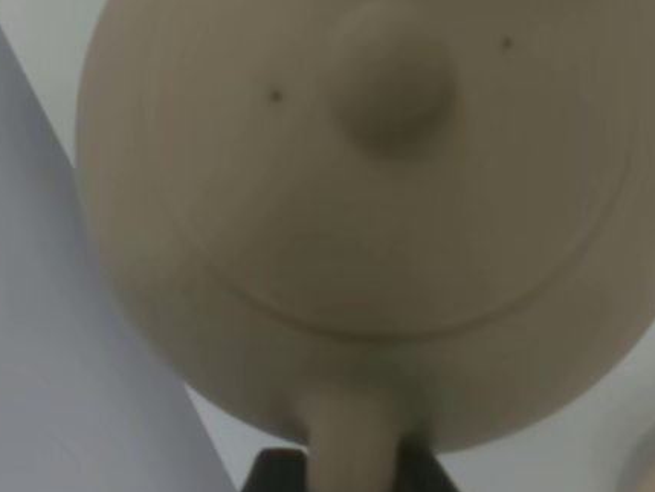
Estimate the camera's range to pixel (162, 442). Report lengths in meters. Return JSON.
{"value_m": 0.308}
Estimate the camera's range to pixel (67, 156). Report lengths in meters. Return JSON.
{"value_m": 0.280}
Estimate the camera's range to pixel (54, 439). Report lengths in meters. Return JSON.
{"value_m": 0.292}
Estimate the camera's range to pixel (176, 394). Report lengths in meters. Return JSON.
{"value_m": 0.306}
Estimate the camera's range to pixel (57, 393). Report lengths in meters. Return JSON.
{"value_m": 0.290}
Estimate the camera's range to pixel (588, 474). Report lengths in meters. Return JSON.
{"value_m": 0.251}
